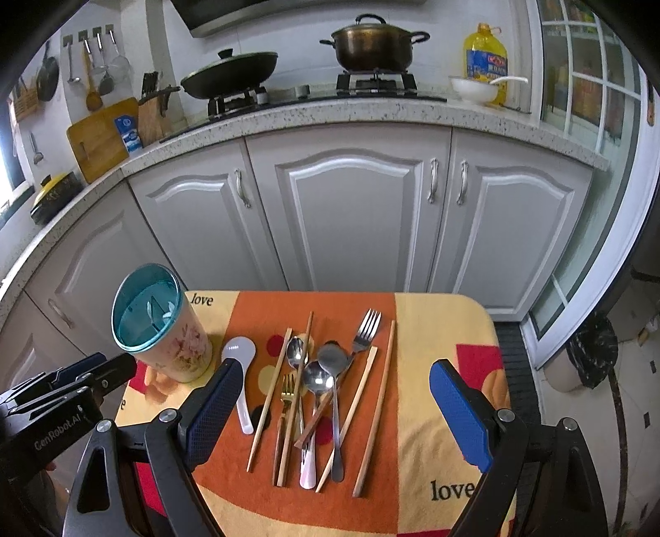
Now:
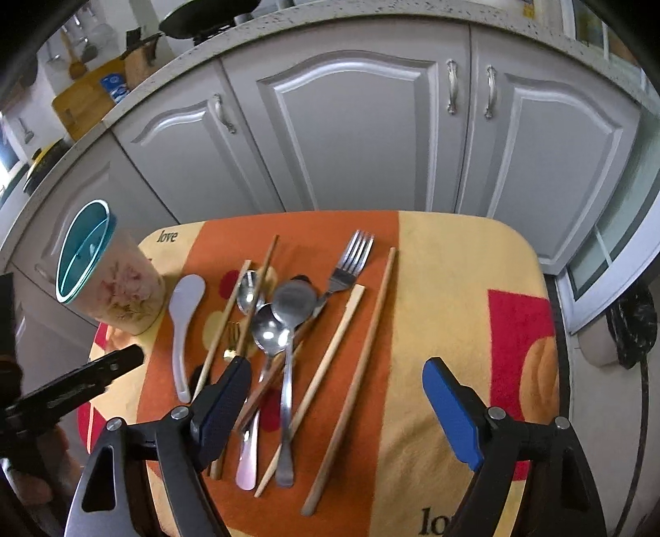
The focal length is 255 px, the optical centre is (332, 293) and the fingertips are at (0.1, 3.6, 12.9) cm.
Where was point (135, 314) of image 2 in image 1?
[192, 365]
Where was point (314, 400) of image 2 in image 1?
[353, 421]
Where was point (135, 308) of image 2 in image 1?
[194, 361]
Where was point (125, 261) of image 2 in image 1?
[191, 323]
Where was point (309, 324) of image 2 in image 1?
[344, 374]
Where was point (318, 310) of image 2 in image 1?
[349, 364]
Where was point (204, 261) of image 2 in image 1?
[246, 325]
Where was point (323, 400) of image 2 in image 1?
[358, 421]
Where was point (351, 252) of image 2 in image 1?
[366, 325]
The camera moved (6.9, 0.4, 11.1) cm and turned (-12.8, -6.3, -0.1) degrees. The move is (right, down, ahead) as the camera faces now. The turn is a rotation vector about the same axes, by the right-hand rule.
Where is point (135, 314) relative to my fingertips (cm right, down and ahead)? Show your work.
In image 1: (192, 365)
Lens distortion: too large to triangulate
Depth by eye ≈ 22.8 cm
Right of the camera ≈ -22.6 cm
Down from the camera ≈ 2.4 cm
Offset = (right, down, depth) - fingertips = (-22.6, 2.4, 22.8) - (0.1, 3.6, 12.9) = (-22.7, -1.2, 9.9) cm
Between the fingers? no
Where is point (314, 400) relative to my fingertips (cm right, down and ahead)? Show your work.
In image 1: (353, 421)
Lens distortion: small
Without the rotation = (353, 421) rotated by (12.8, 6.3, 0.1) degrees = (379, 357)
Disparity in x = 379 - 314 = 65 px
Pixels from centre = 379 - 332 = 47 px
Depth = (focal length * move right - pixels from centre * move ahead) / disparity = (255 * 6.9 - 47 * 11.1) / 65 = (1759.5 - 521.7) / 65 = 1237.8 / 65 = 19.0 cm
Right of the camera ≈ -1.4 cm
Down from the camera ≈ 8.5 cm
Offset = (right, down, depth) - fingertips = (-1.4, 8.5, 19.0) - (0.1, 3.6, 12.9) = (-1.5, 4.9, 6.1) cm
Between the fingers? no
